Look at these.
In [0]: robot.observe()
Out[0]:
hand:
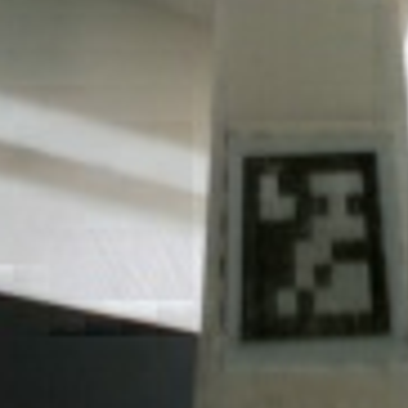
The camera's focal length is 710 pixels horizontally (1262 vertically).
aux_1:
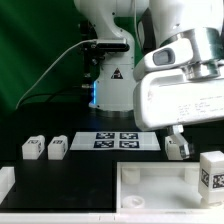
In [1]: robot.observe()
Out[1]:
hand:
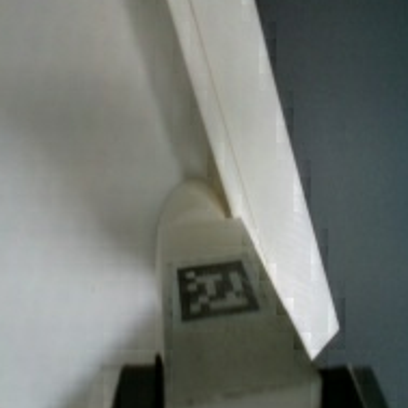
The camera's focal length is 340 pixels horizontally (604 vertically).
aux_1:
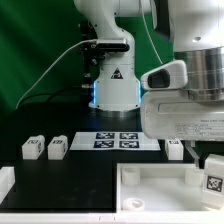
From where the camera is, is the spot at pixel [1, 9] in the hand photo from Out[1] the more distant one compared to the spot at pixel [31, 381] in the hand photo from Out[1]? no
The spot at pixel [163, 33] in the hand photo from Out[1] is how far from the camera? The distance between the lens and the spot at pixel [163, 33] in the hand photo from Out[1] is 0.145 m.
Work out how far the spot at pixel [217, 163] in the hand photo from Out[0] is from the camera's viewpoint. The range from the camera to the spot at pixel [217, 163] in the hand photo from Out[0] is 0.105 m.
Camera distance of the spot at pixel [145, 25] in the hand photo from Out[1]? The spot at pixel [145, 25] in the hand photo from Out[1] has a depth from the camera of 0.143 m.
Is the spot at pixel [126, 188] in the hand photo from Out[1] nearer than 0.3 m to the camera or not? yes
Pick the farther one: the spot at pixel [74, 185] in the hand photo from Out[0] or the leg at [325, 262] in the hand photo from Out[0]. Given the spot at pixel [74, 185] in the hand photo from Out[0] and the leg at [325, 262] in the hand photo from Out[0], the farther one from the lens is the spot at pixel [74, 185] in the hand photo from Out[0].
